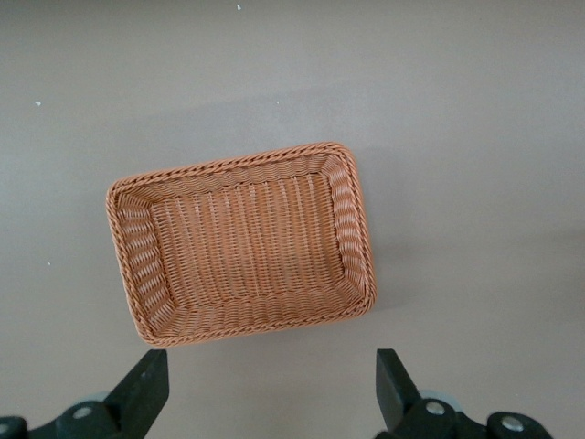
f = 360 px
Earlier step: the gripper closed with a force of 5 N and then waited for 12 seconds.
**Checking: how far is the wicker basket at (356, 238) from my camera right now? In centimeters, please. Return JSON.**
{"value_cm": 48.7}

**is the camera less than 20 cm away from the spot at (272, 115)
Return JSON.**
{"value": false}

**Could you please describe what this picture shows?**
An empty, rectangular brown woven basket sits on a plain grey surface, with two black gripper fingers at the bottom edge.

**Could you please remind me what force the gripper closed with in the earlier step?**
5 N

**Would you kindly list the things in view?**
A woven basket, two black gripper fingers, a grey surface

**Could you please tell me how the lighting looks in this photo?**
The lighting is soft and fairly even, with only faint shadows.

